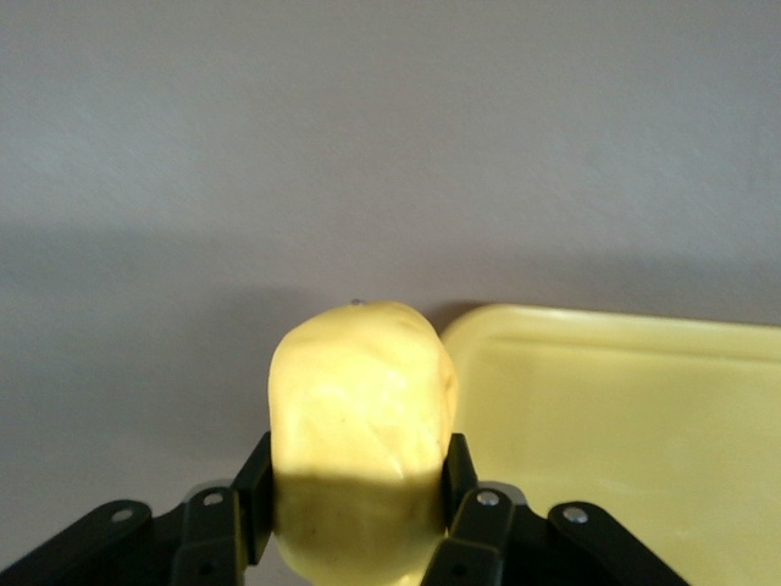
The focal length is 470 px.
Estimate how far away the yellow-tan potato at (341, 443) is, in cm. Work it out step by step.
Physical size ~ 5.2 cm
Endpoints: (270, 443), (448, 443)
Size in pixels = 448 - 270 = 178 px
Distance = focal length * physical size / size in pixels = 470 * 5.2 / 178 = 13.7 cm
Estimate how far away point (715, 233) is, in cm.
25.1
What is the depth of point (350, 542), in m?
0.131
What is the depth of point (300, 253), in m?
0.249
